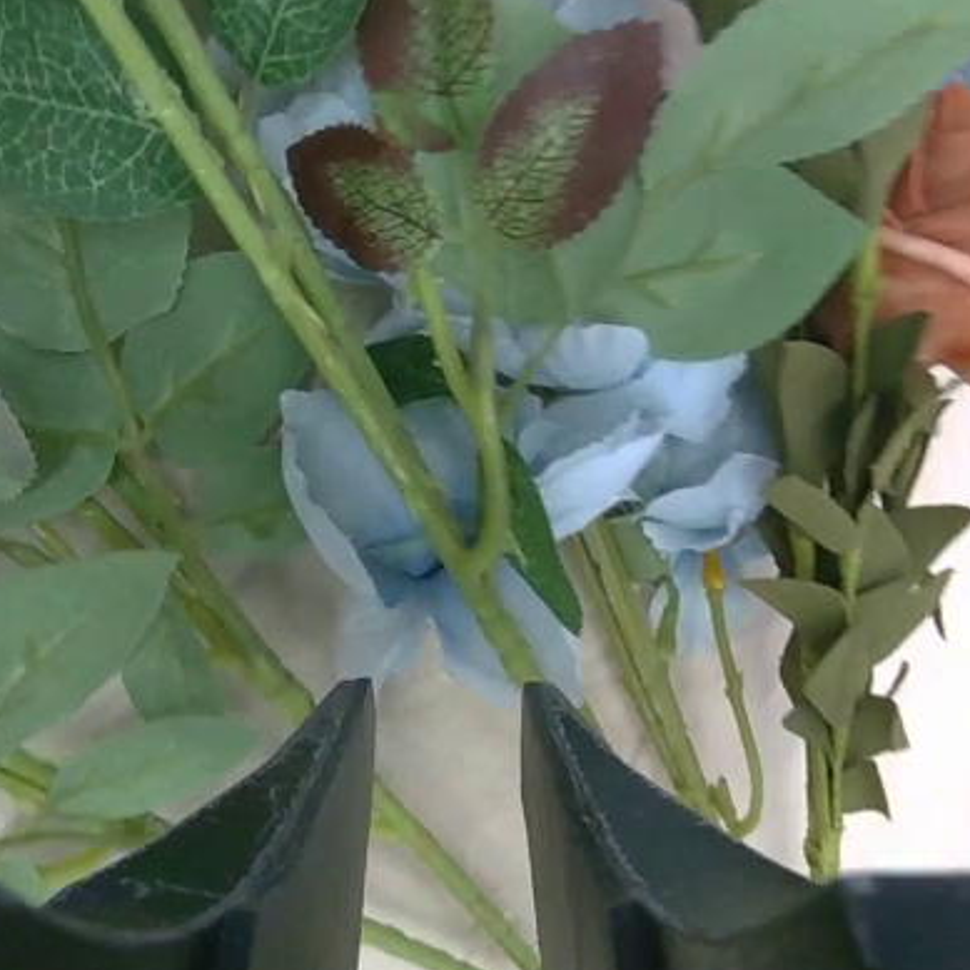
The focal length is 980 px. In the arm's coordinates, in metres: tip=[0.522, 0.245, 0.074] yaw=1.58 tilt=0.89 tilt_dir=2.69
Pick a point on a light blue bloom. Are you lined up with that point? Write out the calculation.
Light blue bloom: pixel (360, 519)
Going straight down, the gripper lands at: (358, 669)
Gap right in the picture ≈ -0.008 m
Gap up in the picture ≈ 0.028 m
Picture right, in the arm's axes = (cos(yaw), sin(yaw)) = (cos(1.58), sin(1.58)) = (-0.009, 1.000)
Picture up, in the arm's axes = (-sin(yaw), cos(yaw)) = (-1.000, -0.009)
Move = gap right × picture right + gap up × picture up = -0.008 × (-0.009, 1.000) + 0.028 × (-1.000, -0.009) = (-0.028, -0.008) m
Goal = tip + move = (0.522, 0.245) + (-0.028, -0.008) = (0.494, 0.237) m
Distance to move = √((-0.028)² + (-0.008)²) = 0.029 m
Lined up (within 0.02 m)? 0.029 ≥ 0.02, so no
